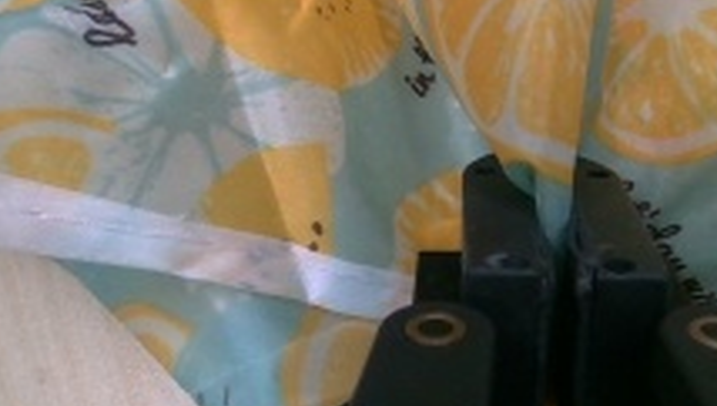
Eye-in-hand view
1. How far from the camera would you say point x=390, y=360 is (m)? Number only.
0.067
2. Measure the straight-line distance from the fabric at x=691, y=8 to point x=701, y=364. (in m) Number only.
0.081
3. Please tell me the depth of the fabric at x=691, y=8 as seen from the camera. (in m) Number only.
0.120
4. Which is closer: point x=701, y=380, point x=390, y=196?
point x=701, y=380
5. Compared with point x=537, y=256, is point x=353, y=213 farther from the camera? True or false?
true
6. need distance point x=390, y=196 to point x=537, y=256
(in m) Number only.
0.056
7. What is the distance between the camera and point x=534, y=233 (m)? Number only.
0.083
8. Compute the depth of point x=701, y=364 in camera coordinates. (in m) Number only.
0.062
